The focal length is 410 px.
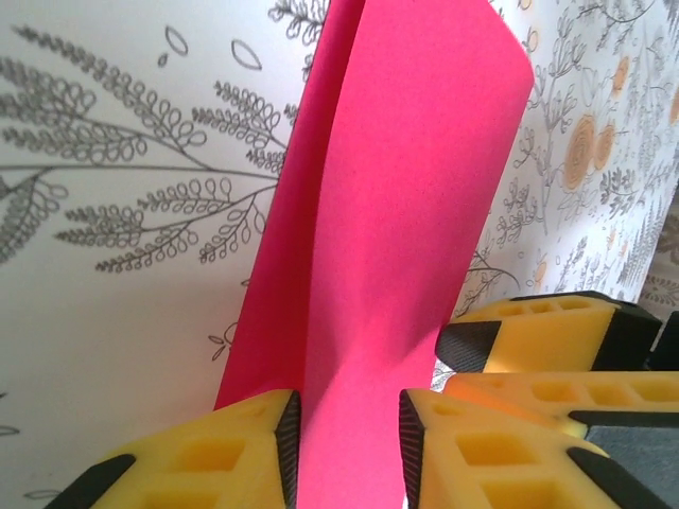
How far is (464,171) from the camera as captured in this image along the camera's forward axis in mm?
139

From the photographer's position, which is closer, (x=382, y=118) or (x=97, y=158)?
(x=97, y=158)

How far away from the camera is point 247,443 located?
0.223ft

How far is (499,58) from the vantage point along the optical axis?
13.6cm

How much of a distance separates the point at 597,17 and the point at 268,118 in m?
0.18

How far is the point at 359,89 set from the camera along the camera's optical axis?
0.10m

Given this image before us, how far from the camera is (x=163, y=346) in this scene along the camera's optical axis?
8.2 centimetres

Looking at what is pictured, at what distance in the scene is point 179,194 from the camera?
0.250ft

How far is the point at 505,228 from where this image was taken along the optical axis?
178 millimetres

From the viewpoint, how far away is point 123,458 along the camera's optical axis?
0.207ft

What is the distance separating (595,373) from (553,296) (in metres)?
0.06

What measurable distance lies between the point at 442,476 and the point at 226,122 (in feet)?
0.23

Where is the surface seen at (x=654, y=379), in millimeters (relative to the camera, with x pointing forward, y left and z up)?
(105, -80, -32)

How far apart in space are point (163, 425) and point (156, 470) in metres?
0.03

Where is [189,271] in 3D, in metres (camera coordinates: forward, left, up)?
(0.082, 0.030, -0.003)

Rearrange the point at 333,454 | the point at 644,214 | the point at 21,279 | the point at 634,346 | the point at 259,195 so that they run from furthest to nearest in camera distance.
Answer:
1. the point at 644,214
2. the point at 634,346
3. the point at 333,454
4. the point at 259,195
5. the point at 21,279

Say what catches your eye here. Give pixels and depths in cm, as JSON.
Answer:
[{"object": "paper", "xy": [403, 191], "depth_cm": 11.9}]

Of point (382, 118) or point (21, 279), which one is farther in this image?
point (382, 118)
